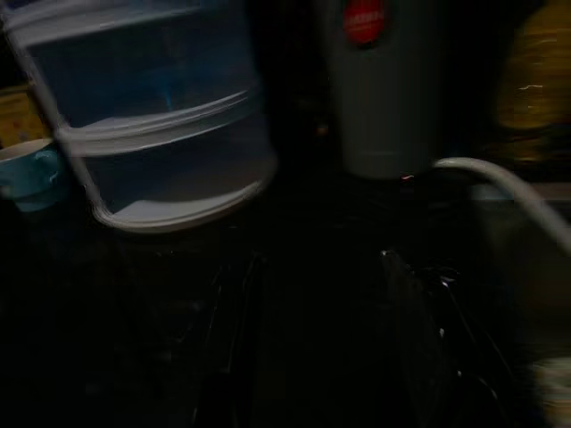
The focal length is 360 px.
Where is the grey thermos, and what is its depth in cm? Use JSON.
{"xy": [384, 90], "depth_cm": 34.2}
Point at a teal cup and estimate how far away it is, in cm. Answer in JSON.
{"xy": [31, 174], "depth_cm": 47.1}
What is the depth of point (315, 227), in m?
0.342
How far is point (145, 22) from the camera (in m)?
0.290
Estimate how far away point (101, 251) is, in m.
0.369
